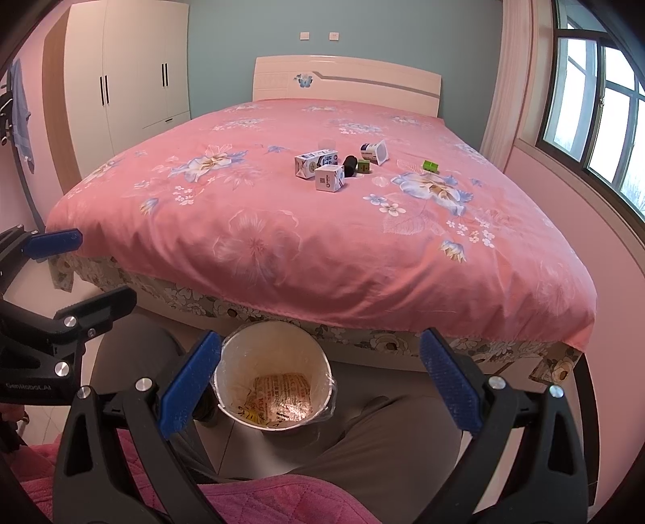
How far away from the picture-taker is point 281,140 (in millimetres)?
789

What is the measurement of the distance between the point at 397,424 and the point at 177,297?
0.521m

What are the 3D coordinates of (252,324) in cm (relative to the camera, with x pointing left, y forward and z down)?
(15.0, 53.2, 13.6)

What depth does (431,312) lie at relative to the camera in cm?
37.9

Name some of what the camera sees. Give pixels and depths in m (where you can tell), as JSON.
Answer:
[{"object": "lined trash bin", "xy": [274, 375], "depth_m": 0.690}, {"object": "green box", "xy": [430, 165], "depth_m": 0.616}, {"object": "white wardrobe", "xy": [133, 81]}, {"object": "small white box", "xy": [329, 178], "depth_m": 0.468}, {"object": "yogurt cup", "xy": [374, 152], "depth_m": 0.640}, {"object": "milk carton", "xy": [315, 162]}]

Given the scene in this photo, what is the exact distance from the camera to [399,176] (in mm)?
582

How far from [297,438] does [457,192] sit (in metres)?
0.812

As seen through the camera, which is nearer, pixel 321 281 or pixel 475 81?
pixel 321 281

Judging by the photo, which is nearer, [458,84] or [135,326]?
[135,326]

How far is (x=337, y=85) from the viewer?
1852mm

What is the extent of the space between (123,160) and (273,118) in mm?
811

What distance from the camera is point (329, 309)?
0.419 metres

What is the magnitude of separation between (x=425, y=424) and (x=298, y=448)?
1.619 feet

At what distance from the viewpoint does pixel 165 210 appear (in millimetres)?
430

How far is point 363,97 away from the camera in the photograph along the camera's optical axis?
6.174 feet

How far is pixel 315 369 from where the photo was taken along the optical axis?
0.550 m

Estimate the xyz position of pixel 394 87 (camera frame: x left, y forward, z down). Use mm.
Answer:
(-678, 1763, -1613)

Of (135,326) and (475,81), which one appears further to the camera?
(475,81)
